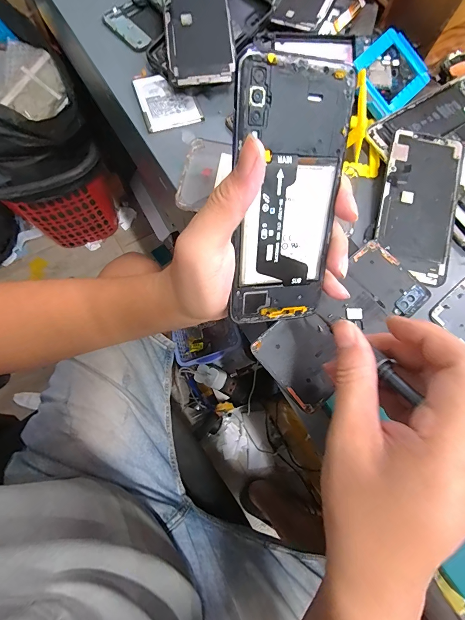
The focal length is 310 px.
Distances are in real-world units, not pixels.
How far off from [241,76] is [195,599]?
1.635 feet

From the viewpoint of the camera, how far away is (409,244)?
0.300m

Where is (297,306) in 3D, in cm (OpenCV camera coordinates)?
(5.1, -0.3, 23.8)

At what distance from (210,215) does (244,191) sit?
23 millimetres

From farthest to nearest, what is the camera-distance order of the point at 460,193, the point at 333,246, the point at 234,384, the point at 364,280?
1. the point at 234,384
2. the point at 460,193
3. the point at 364,280
4. the point at 333,246

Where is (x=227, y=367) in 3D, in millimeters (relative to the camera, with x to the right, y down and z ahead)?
(-12, 145, 770)

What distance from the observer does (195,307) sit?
8.19 inches

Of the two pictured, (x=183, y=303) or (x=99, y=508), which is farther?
(x=99, y=508)

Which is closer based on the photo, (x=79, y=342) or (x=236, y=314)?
(x=236, y=314)

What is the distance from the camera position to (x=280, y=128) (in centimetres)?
18.1

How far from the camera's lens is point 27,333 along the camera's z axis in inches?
10.55

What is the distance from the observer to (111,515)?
0.340 m

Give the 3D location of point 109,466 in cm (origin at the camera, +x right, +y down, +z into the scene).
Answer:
(-17.1, 21.9, 42.7)

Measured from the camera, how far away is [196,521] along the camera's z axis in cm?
46.1

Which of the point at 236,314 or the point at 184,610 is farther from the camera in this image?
the point at 184,610

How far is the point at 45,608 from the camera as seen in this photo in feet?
0.760

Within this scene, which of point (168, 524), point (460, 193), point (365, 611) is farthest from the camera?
point (168, 524)

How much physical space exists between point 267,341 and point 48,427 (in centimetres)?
37.1

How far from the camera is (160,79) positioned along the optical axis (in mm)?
342

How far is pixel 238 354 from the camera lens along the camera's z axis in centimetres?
77.1

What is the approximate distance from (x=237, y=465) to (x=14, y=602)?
0.744 meters

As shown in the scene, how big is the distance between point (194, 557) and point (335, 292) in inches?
16.21

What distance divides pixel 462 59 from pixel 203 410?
2.976 ft
